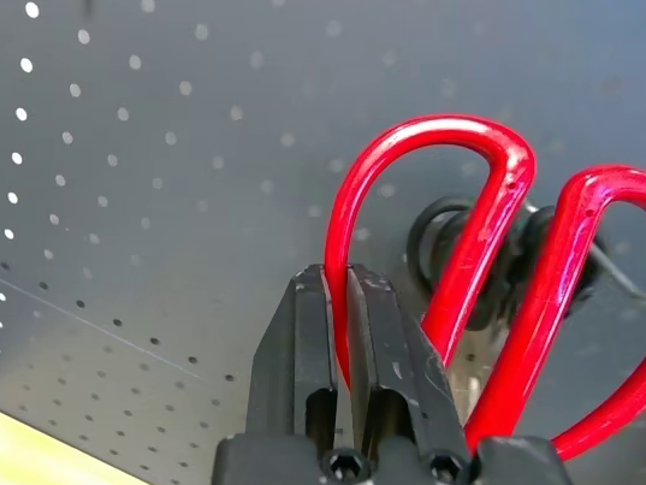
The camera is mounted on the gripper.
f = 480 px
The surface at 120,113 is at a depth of 21 centimeters.
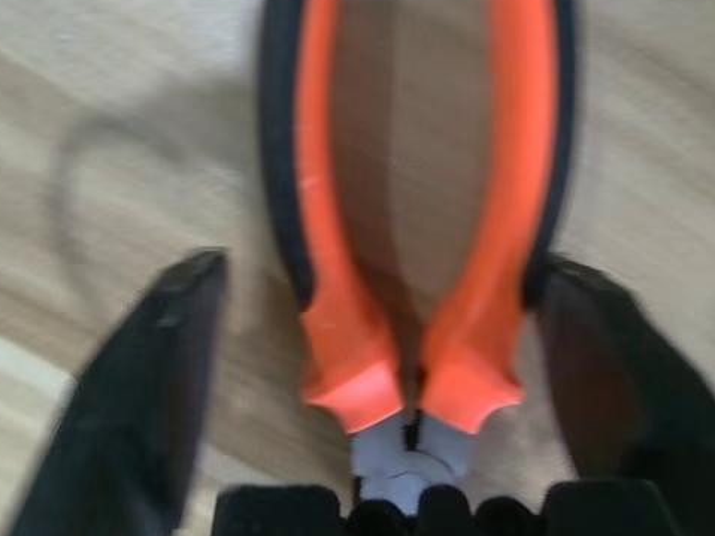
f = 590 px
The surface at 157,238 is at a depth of 12 centimeters.
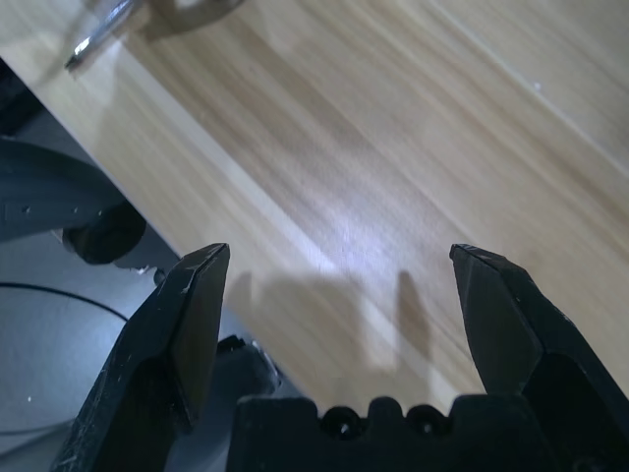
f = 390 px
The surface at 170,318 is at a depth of 9 centimeters.
